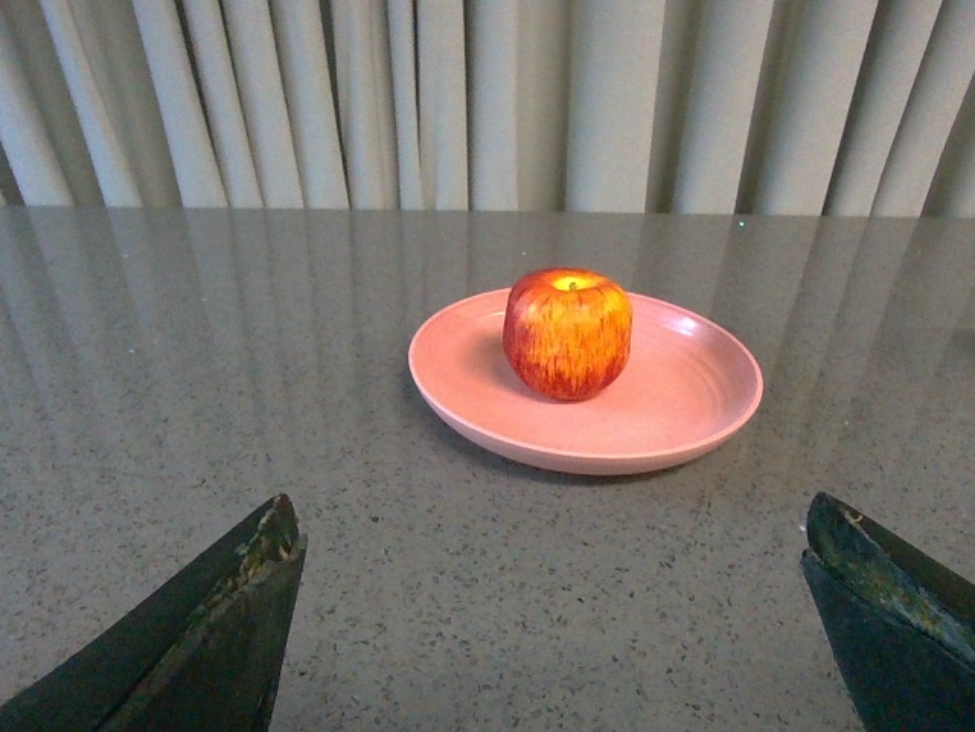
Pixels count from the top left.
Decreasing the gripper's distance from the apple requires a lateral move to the right.
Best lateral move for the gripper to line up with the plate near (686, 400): right.
